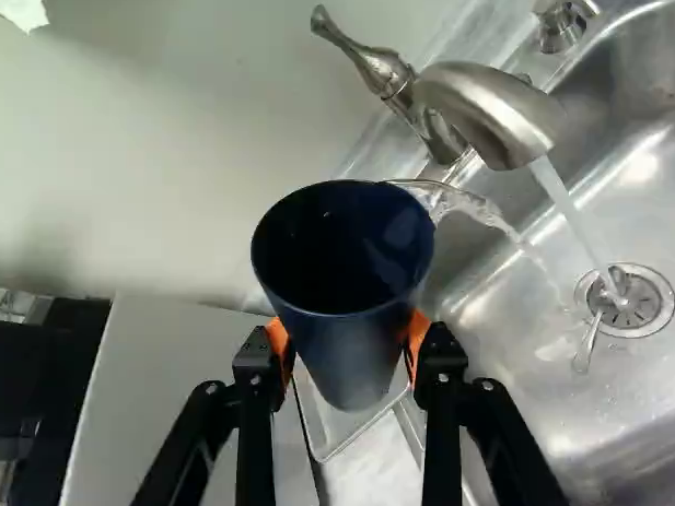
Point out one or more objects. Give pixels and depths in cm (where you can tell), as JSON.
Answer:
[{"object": "sink", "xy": [534, 398], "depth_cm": 39.0}, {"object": "faucet", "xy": [485, 108], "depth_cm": 16.8}, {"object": "cup", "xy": [353, 360]}]

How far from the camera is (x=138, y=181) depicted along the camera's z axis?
399mm

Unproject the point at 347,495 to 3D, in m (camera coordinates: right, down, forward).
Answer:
(0.014, 0.350, 0.355)

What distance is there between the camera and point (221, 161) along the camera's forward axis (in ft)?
1.370

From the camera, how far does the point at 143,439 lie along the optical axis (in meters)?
0.299

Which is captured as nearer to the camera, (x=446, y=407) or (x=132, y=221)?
(x=446, y=407)

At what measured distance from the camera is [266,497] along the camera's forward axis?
7.8 cm

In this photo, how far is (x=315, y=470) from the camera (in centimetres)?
41.0

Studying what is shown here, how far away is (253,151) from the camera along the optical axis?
1.388 feet

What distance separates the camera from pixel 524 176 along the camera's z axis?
1.328ft

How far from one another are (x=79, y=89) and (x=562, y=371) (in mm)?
759

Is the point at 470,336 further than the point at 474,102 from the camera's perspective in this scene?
Yes

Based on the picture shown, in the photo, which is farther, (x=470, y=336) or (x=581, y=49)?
(x=470, y=336)

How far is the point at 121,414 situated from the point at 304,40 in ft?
1.707

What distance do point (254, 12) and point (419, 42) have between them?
23.7cm

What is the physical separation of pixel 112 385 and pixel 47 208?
0.271m

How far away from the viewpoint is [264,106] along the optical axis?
1.276 ft

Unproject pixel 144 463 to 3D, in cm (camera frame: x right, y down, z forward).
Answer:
(-21.6, 23.7, 28.3)
